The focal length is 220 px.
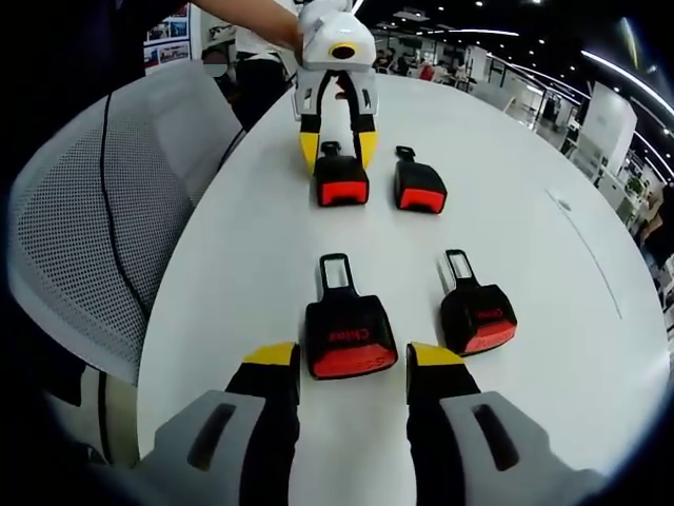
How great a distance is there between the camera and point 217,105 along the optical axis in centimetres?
28.8

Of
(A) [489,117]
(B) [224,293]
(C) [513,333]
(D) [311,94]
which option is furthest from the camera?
(A) [489,117]

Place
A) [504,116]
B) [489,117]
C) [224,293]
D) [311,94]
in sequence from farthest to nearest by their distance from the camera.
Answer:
1. [504,116]
2. [489,117]
3. [311,94]
4. [224,293]

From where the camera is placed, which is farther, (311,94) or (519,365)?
(311,94)

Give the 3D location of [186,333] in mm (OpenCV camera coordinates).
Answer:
(-118, 62, 130)

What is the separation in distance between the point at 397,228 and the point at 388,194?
0.056 meters

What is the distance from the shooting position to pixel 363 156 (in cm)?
23.5

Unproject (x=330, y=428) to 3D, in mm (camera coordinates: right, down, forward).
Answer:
(-8, 105, 102)

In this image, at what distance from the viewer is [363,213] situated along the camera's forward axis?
22.4 centimetres

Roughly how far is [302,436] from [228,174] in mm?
312

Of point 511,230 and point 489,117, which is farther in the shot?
point 489,117

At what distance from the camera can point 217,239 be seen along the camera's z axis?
19.2 cm

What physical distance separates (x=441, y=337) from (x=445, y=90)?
133.2 centimetres

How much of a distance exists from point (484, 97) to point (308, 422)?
5.910 feet

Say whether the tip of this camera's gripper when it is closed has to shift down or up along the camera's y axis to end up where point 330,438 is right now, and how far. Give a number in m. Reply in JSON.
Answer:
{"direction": "down", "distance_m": 0.048}

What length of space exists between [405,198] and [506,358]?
17.5 centimetres

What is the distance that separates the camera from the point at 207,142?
0.987ft

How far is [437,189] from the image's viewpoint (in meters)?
0.207

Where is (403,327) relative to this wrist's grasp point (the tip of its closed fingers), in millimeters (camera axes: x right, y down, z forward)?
(38, -8, 22)

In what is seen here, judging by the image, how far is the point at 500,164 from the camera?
352 millimetres

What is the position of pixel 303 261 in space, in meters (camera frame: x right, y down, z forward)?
(-0.033, 0.009, 0.181)

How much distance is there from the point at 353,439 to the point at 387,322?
77 millimetres

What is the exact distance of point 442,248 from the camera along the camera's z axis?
19.8cm

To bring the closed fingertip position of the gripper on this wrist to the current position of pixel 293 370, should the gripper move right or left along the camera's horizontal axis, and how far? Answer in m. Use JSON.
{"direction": "left", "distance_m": 0.026}

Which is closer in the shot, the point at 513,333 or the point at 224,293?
the point at 513,333

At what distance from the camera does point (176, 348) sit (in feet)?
0.396

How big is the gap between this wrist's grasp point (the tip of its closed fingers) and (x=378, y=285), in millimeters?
62
